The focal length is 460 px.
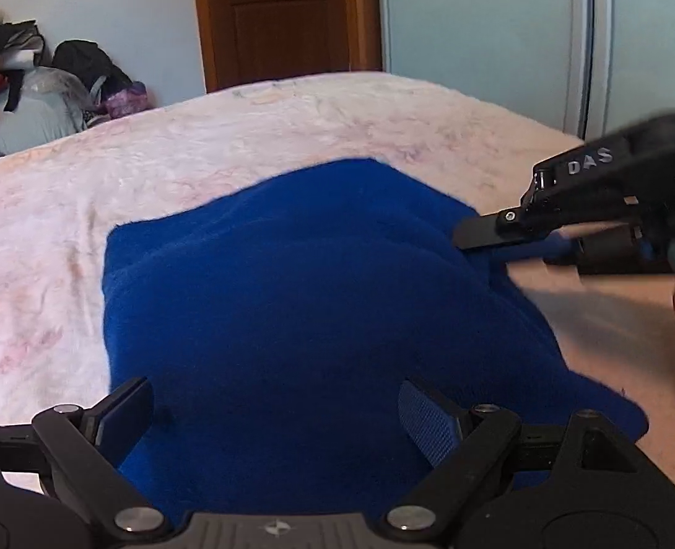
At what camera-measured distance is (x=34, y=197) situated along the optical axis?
0.408 m

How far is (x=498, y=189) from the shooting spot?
372 mm

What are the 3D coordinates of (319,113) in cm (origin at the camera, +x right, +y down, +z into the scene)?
(-2.0, -20.5, 56.8)

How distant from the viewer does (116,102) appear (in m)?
1.759

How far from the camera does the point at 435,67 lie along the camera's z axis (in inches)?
46.29

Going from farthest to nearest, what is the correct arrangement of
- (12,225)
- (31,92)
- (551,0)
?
(31,92)
(551,0)
(12,225)

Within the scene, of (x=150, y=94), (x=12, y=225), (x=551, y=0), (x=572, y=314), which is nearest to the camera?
(x=572, y=314)

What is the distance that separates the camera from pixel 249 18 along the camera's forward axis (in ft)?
6.917

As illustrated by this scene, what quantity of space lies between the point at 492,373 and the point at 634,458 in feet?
0.244

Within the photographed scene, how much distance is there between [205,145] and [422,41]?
945 mm

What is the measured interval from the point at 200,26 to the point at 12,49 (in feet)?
3.195

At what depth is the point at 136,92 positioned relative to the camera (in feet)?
5.990

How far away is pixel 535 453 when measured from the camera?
0.090 m

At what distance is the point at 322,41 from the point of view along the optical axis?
2.355m

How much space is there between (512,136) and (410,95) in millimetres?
204

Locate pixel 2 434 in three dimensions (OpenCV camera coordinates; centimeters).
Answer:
(-7.1, 3.5, 7.7)

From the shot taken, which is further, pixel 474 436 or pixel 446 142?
pixel 446 142

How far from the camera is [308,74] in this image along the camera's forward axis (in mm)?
2415

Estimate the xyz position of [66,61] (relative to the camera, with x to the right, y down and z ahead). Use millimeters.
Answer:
(-1189, -970, 1673)

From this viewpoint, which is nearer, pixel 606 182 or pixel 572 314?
pixel 606 182

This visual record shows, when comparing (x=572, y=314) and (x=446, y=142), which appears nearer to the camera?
(x=572, y=314)

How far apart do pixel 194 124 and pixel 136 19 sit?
1842 millimetres

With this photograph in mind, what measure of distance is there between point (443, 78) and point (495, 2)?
308mm
